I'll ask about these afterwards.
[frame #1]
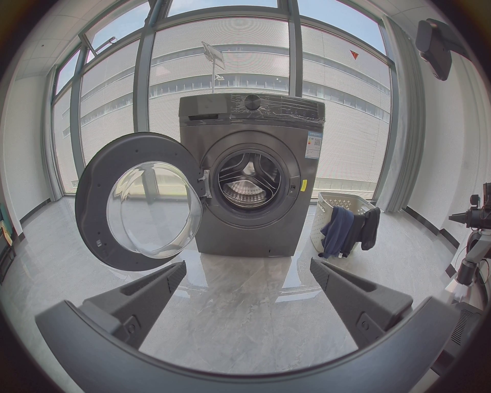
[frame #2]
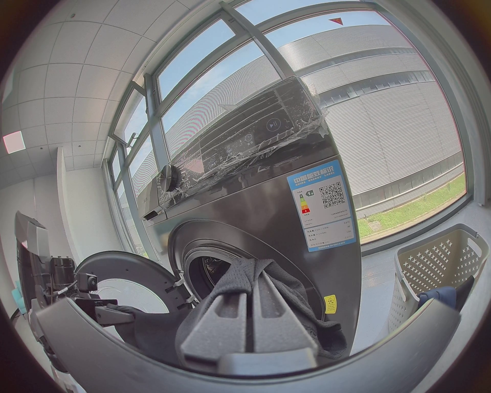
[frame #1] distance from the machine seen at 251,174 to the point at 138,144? About 64.8 cm apart.
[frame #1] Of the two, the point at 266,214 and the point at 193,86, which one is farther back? The point at 193,86 is farther.
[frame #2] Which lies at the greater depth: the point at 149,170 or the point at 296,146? My answer is the point at 149,170.
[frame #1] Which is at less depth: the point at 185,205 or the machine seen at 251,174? The point at 185,205, by the look of it.
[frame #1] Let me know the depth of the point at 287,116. That's 43.7 cm.
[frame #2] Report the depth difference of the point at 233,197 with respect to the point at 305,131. Roughly 7.2 cm farther from the camera.
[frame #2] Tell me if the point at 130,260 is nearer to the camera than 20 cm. no
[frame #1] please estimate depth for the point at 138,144 That's 27.8 cm.
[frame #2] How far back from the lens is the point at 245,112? Close to 17.3 cm.
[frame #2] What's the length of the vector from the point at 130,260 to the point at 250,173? That's roughly 44.1 cm.
